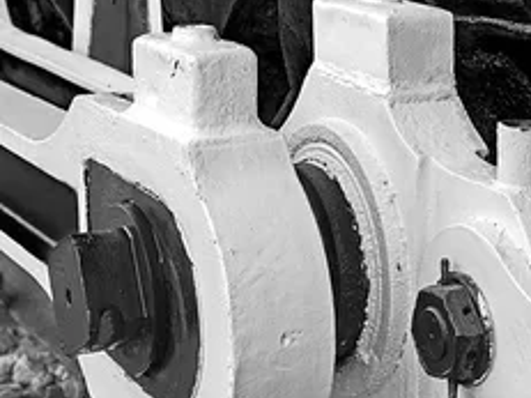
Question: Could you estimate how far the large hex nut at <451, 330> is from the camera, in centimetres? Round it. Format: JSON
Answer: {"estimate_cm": 266}

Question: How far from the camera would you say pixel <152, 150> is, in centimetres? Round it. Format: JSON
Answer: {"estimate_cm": 281}

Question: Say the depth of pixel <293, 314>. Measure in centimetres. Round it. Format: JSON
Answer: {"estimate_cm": 272}

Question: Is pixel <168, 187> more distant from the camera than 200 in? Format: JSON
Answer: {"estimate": false}

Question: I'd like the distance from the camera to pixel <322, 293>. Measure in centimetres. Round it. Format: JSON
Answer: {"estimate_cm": 274}

